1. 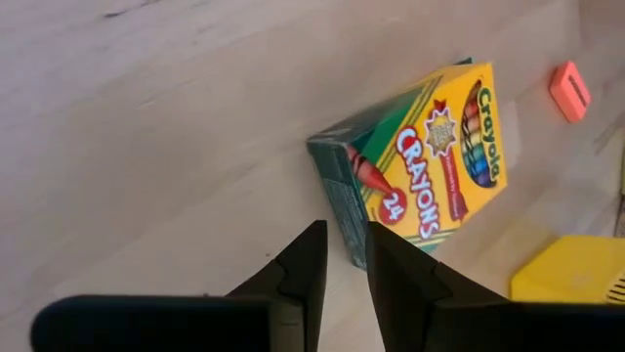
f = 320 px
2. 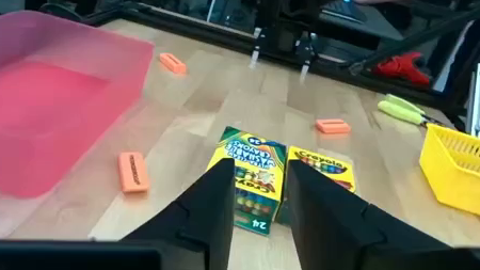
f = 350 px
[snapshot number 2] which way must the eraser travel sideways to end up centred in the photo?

right

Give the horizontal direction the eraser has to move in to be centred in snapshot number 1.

left

